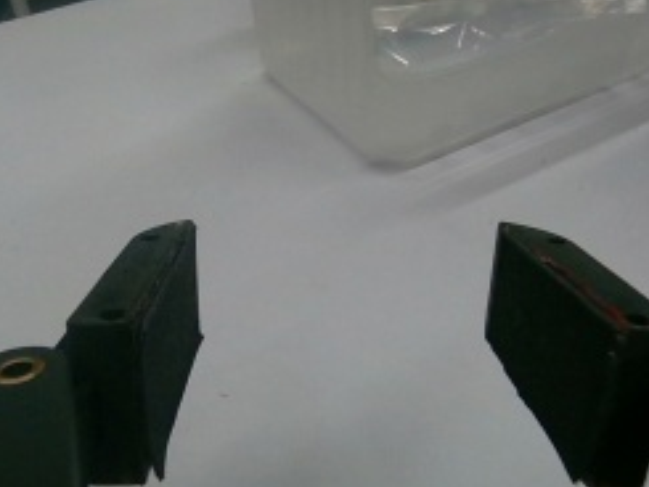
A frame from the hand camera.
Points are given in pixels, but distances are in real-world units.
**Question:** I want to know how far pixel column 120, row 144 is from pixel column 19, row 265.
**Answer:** 86 mm

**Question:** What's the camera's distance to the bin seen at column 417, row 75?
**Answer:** 233 mm

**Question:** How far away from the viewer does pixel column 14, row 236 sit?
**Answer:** 236 mm

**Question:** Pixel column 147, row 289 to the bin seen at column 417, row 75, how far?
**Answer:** 184 mm

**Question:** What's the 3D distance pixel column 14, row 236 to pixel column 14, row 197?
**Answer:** 28 mm

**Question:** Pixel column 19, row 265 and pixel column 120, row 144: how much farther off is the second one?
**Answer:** 60 mm

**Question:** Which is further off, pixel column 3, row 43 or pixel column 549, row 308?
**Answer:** pixel column 3, row 43

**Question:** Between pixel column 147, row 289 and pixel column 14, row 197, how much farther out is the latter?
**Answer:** 178 mm

